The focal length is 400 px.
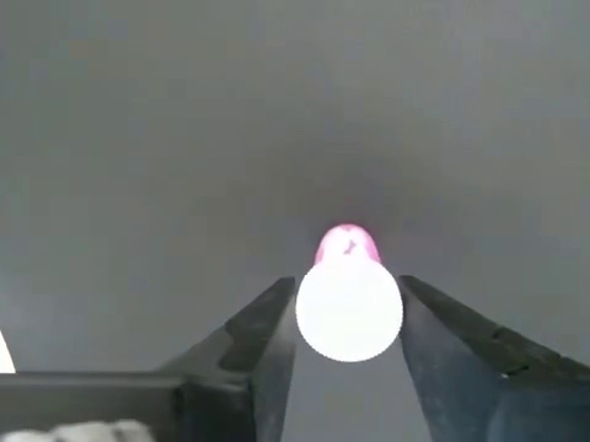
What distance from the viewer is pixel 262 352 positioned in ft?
0.21

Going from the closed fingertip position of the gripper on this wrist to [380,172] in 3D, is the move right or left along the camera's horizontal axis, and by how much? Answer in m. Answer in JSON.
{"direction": "right", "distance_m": 0.019}

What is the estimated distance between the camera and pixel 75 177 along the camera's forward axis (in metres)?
0.17

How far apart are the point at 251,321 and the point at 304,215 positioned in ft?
0.28

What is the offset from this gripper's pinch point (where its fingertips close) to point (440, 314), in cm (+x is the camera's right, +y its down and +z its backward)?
(1.5, 0.0, 3.1)

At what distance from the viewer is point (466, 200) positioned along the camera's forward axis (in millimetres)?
148

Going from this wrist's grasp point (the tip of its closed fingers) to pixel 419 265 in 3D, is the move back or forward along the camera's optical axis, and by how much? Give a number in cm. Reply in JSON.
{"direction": "forward", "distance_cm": 4.6}

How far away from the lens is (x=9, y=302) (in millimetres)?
187

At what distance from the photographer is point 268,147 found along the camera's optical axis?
0.16m

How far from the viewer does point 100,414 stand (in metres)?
0.04

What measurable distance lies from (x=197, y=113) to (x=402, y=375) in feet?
0.45

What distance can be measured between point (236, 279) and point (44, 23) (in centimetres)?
12.9

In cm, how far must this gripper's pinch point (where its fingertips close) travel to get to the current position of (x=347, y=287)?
0.6

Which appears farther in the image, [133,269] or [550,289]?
[133,269]

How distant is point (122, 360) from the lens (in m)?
0.18

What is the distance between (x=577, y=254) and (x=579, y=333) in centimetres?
3.2

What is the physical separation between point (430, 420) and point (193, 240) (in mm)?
117

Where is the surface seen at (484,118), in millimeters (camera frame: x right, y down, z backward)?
(69, -37, -142)

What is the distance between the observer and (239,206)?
0.533 feet

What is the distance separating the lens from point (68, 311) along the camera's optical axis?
0.18m

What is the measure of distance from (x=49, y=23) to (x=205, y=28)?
6.5cm

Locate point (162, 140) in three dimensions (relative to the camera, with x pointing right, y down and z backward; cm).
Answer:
(-5.3, -3.3, -16.3)

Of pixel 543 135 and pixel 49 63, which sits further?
pixel 49 63

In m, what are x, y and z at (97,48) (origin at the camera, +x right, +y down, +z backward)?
(-0.079, -0.069, -0.160)
